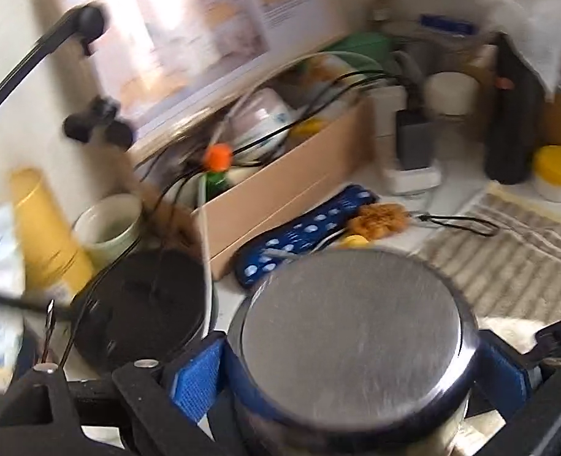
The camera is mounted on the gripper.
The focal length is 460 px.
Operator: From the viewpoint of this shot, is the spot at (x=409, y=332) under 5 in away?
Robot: yep
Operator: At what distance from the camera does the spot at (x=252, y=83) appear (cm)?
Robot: 56.2 cm
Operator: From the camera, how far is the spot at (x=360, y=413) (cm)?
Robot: 9.2 cm
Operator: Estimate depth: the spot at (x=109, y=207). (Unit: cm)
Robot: 54.6 cm
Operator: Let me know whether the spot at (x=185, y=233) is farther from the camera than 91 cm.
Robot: nope
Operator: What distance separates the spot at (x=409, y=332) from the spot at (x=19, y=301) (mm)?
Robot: 324 mm
